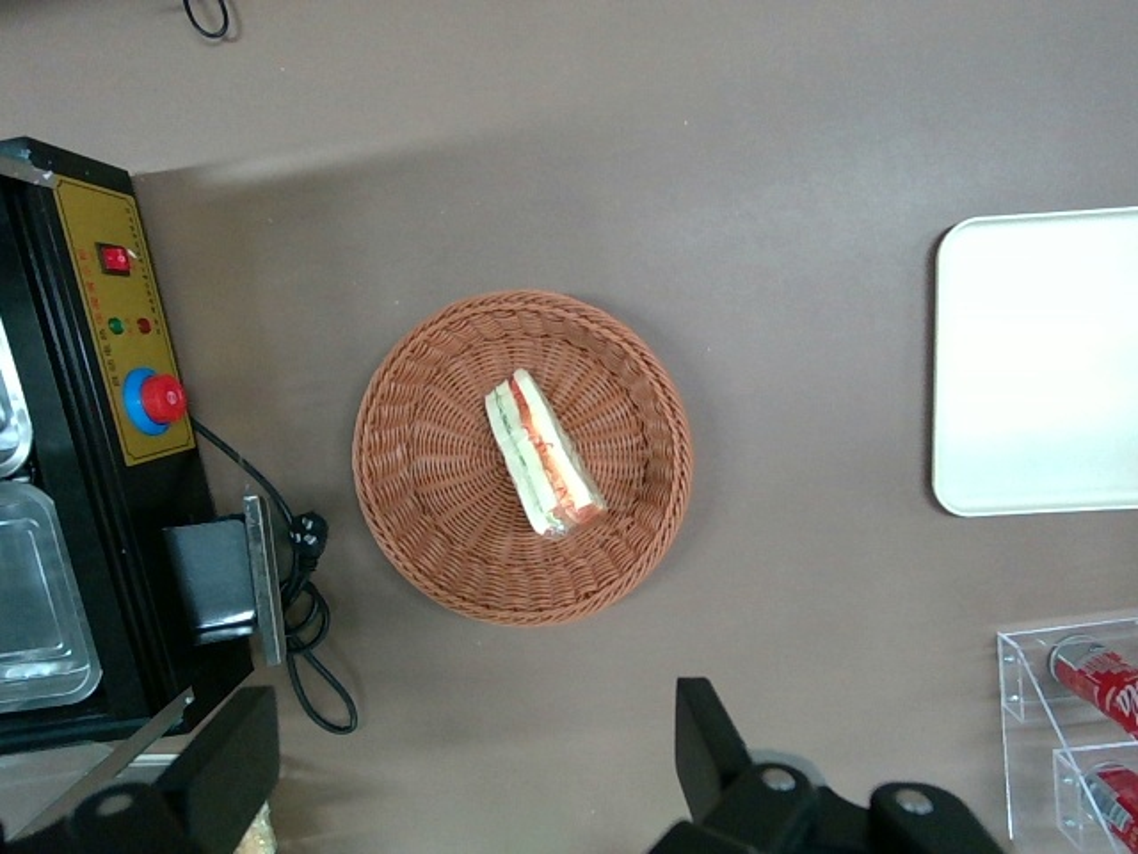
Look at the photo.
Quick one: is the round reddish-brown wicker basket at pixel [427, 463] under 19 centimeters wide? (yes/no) no
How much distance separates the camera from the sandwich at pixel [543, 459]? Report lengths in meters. About 0.542 meters from the camera.
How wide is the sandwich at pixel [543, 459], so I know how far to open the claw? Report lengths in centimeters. Close to 5.1 centimeters.
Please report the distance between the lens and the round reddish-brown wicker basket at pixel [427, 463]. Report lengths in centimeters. It's roughly 63.3 centimeters from the lens.
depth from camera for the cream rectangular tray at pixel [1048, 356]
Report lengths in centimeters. Roughly 60.6 centimeters from the viewpoint.
